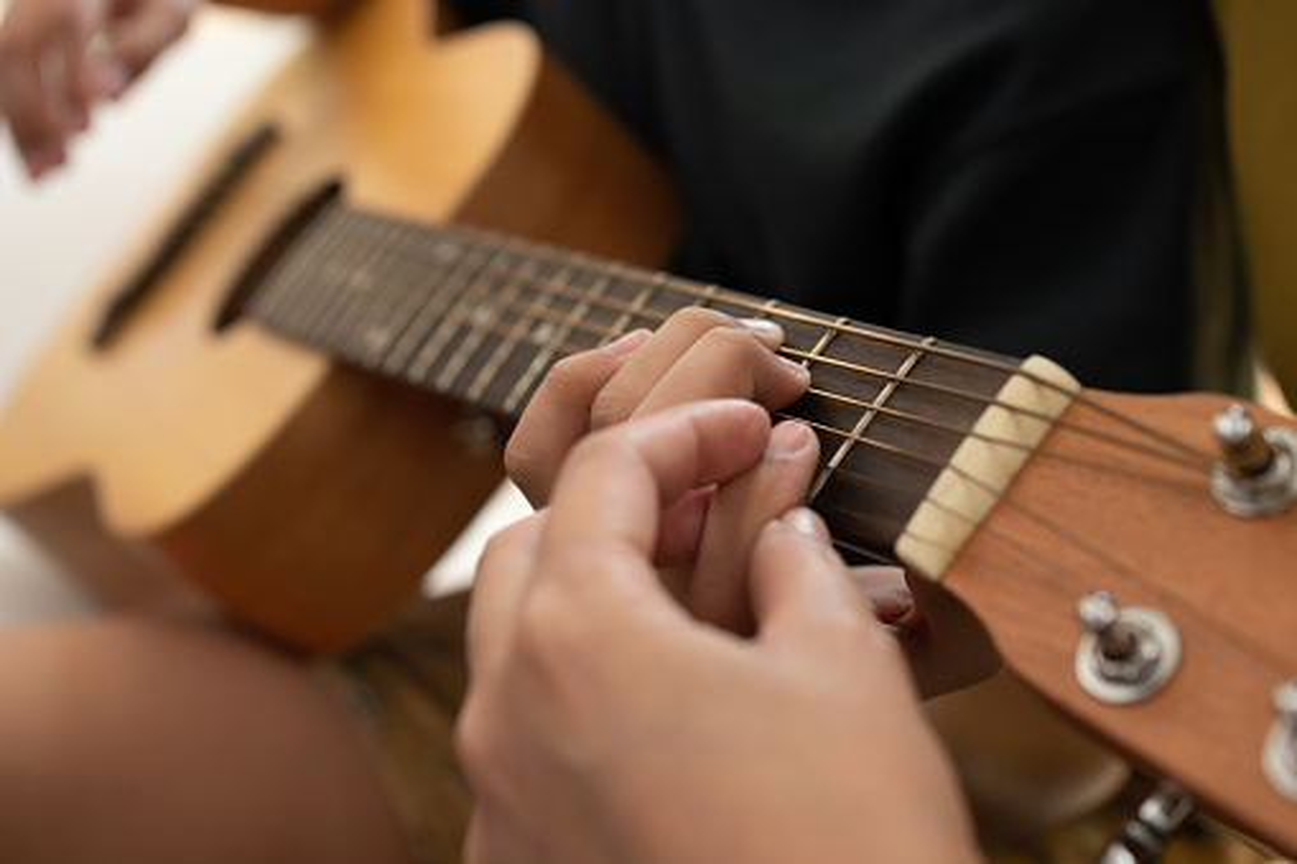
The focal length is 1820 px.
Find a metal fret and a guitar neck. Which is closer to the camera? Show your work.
Metal fret: pixel (865, 419), depth ≈ 36.2 cm
Guitar neck: pixel (592, 302), depth ≈ 45.5 cm
Comparison: 36.2 < 45.5
Answer: metal fret
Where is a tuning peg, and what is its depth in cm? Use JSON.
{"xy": [1125, 651], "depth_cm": 31.5}
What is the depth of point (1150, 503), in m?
0.328
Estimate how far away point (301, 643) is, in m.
0.588
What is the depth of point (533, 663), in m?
0.298
